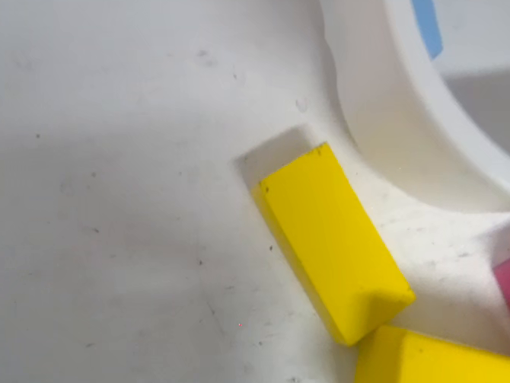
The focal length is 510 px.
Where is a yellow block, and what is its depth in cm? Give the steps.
Location: (347, 269)
Edge pixels: (286, 165), (379, 325)
Span in the image = √((379 - 286)² + (325 - 165)²) = 185 px
Actual span ≈ 4.9 cm
Distance from the camera = focal length · actual span / span in the image = 510 · 4.9 / 185 = 13.5 cm
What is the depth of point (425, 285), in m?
0.16
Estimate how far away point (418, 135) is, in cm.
10.9
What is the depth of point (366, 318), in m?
0.14
